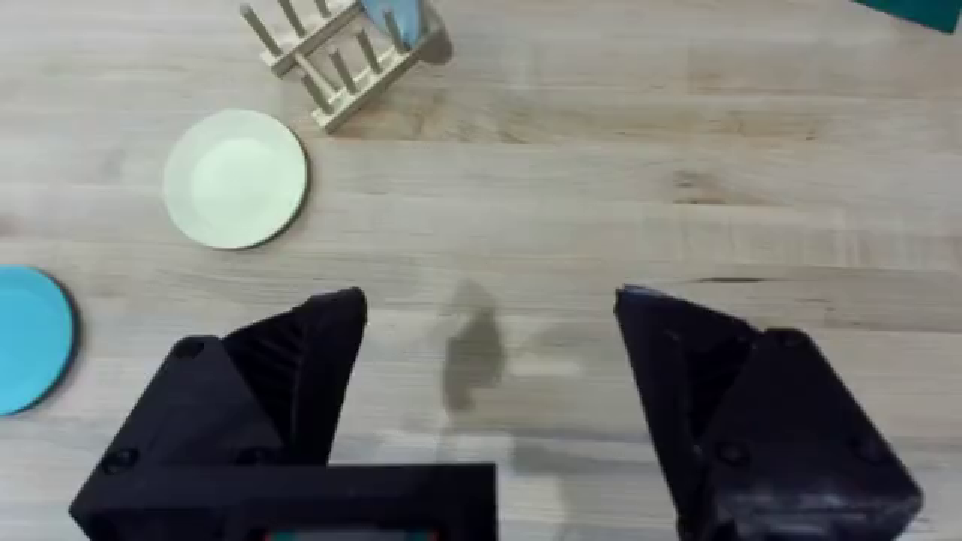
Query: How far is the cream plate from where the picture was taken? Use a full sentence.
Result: Seen from the camera, the cream plate lies at a depth of 17.3 in.
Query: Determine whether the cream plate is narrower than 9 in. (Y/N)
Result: Y.
